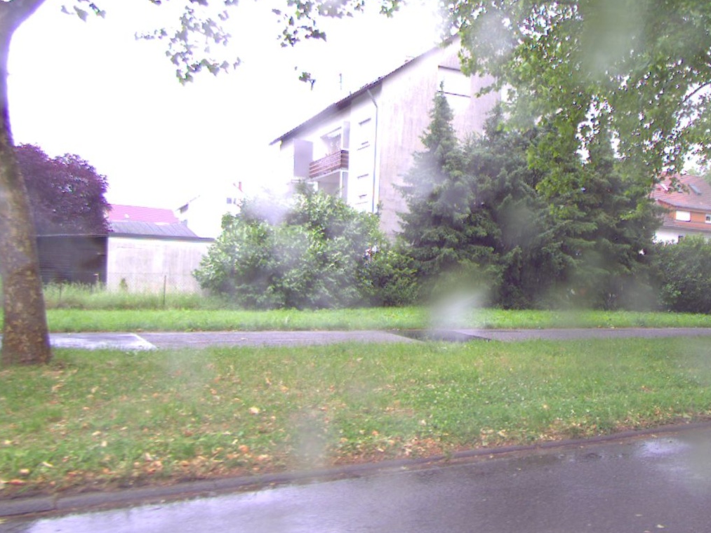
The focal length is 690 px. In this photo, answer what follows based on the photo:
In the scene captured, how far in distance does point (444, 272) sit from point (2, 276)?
22202 millimetres

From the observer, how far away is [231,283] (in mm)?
25119

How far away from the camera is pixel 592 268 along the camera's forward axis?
31622mm

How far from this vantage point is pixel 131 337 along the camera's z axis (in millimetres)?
10680

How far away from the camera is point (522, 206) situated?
29840 millimetres

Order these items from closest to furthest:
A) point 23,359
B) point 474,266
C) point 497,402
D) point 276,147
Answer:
point 497,402 → point 23,359 → point 474,266 → point 276,147

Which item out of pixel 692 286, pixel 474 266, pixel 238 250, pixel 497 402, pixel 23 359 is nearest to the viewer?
pixel 497 402

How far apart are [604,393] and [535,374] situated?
139cm

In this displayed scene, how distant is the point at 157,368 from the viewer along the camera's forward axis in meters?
8.31

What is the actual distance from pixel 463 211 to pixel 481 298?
3735mm

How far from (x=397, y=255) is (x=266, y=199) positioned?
6.28m

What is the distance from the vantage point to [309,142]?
44.0 metres

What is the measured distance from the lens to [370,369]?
862cm

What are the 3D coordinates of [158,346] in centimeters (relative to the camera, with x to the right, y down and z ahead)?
(-271, 106, 985)

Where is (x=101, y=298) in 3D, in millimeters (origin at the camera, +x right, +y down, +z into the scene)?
(-7951, 987, 22637)

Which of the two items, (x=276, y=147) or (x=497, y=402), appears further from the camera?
(x=276, y=147)

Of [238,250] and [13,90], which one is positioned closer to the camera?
[13,90]

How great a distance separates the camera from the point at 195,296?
23873mm

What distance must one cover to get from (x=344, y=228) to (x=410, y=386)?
18705mm

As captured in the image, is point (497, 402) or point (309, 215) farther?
point (309, 215)

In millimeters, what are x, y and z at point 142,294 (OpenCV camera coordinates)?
(-6856, 897, 23196)

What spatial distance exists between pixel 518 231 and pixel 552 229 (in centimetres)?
184

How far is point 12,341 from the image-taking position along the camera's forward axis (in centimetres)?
816
